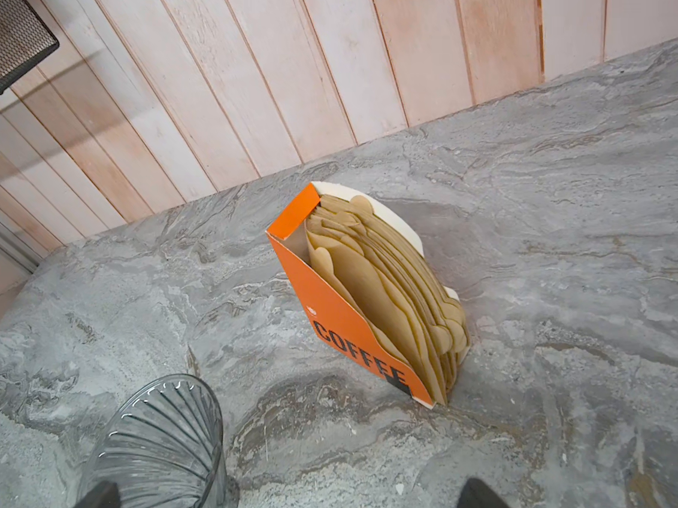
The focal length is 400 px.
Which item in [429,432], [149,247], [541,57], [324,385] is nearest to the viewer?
[429,432]

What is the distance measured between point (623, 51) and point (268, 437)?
46.9cm

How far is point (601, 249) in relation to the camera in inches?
12.16

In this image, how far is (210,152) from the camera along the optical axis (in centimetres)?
55.9

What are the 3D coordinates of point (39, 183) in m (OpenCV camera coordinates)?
(-0.518, -0.113, 0.636)

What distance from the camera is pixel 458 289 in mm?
329

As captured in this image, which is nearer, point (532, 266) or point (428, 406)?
point (428, 406)

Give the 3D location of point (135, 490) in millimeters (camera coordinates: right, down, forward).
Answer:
(-153, 166, 276)

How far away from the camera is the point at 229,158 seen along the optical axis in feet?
1.847

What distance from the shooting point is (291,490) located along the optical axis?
273mm

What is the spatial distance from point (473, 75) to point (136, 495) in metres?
0.489

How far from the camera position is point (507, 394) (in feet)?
0.873

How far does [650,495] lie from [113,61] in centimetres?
61.7

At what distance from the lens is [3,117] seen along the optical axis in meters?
0.557

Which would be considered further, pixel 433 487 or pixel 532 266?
pixel 532 266

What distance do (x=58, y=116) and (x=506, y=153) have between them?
23.24 inches

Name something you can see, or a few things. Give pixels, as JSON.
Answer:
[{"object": "dripper", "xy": [157, 467]}, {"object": "orange COFFEE box", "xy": [338, 319]}]

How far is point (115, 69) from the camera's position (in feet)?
1.613
